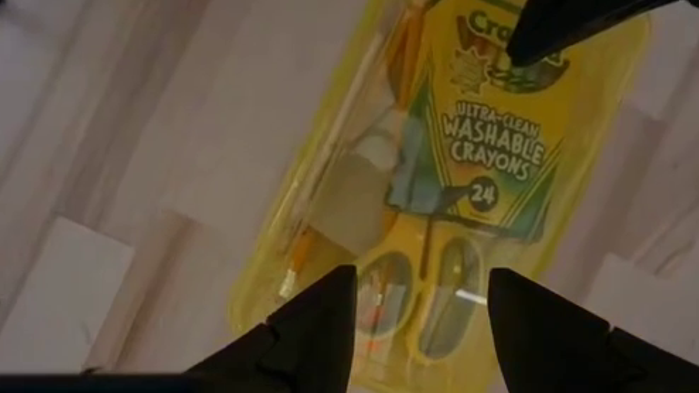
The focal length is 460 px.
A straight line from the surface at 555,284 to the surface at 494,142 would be 0.09 meters long.
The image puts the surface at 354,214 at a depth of 0.25 meters.
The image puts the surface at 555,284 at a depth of 0.25 meters.
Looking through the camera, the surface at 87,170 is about 0.24 meters away.
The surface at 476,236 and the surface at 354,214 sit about 0.07 meters from each other.
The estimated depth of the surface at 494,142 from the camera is 0.22 meters.
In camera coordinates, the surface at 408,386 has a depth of 0.25 meters.
